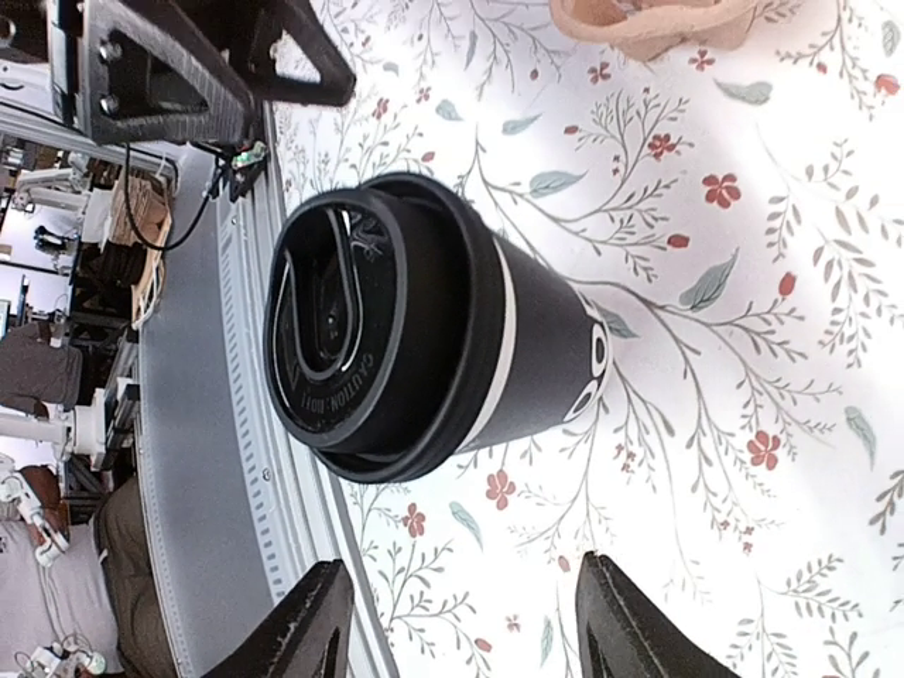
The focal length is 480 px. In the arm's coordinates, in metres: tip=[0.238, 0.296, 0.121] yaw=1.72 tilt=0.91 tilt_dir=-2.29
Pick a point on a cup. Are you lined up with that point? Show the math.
Cup: at (421, 342)
Going straight down, the gripper lands at: (638, 504)
Offset right in the picture: about -0.005 m
Offset up in the picture: about 0.052 m
Picture right, in the arm's axes = (cos(yaw), sin(yaw)) = (cos(1.72), sin(1.72)) = (-0.149, 0.989)
Picture up, in the arm's axes = (-sin(yaw), cos(yaw)) = (-0.989, -0.149)
Move = offset right * picture right + offset up * picture up = -0.005 * (-0.149, 0.989) + 0.052 * (-0.989, -0.149) = (-0.051, -0.013) m
Target = tip + move = (0.238, 0.296) + (-0.051, -0.013) = (0.187, 0.283) m
Distance to move = sqrt((-0.051)^2 + (-0.013)^2) = 0.053 m
Lined up (within 0.02 m)? 0.053 >= 0.02, so no
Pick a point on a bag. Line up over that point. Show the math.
Bag: at (660, 24)
Going straight down, the gripper lands at: (638, 504)
Offset right in the picture: about 0.052 m
Offset up in the picture: about 0.175 m
Picture right, in the arm's axes = (cos(yaw), sin(yaw)) = (cos(1.72), sin(1.72)) = (-0.149, 0.989)
Picture up, in the arm's axes = (-sin(yaw), cos(yaw)) = (-0.989, -0.149)
Move = offset right * picture right + offset up * picture up = 0.052 * (-0.149, 0.989) + 0.175 * (-0.989, -0.149) = (-0.181, 0.025) m
Target = tip + move = (0.238, 0.296) + (-0.181, 0.025) = (0.057, 0.321) m
Distance to move = sqrt((-0.181)^2 + 0.025^2) = 0.183 m
Already lined up (within 0.02 m)? 0.183 >= 0.02, so no
